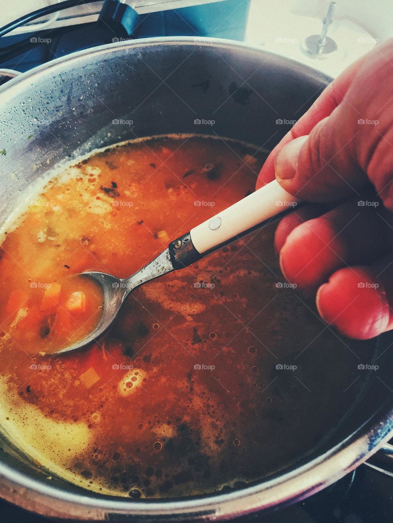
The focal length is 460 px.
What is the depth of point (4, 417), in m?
0.234
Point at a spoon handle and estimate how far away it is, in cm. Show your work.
Pixel: (231, 222)
Edges: (171, 257), (287, 192)
Apparent size = √((287 - 171)² + (257 - 192)²) = 133 px
Actual size ≈ 6.3 cm
Depth = focal length × actual size / apparent size = 460 × 6.3 / 133 = 21.8 cm
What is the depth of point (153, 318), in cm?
25.1
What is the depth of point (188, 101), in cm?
31.2
